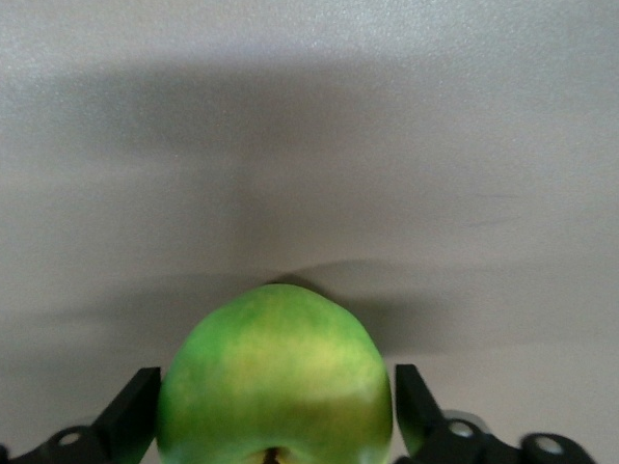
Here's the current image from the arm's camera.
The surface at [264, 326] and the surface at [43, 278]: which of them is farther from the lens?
surface at [43, 278]

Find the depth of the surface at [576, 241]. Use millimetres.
154

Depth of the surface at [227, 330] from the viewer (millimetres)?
125

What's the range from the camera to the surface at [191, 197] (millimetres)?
152

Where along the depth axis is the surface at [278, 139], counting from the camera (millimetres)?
142

